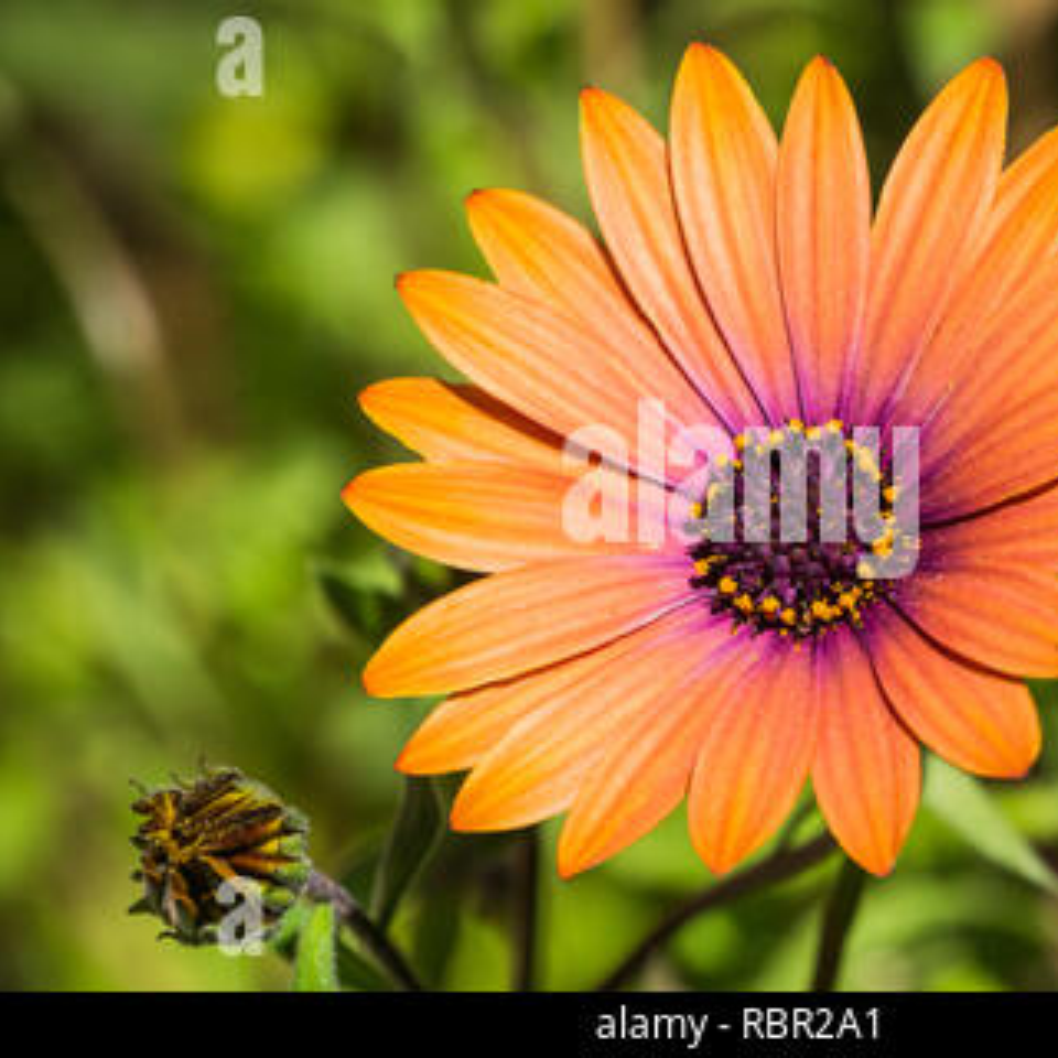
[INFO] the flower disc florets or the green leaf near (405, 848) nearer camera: green leaf
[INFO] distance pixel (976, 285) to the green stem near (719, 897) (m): 0.049
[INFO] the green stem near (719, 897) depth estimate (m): 0.165
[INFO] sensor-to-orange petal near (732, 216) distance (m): 0.164
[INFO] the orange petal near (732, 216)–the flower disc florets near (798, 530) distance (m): 0.035
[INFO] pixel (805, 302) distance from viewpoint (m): 0.170
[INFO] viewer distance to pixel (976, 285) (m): 0.160
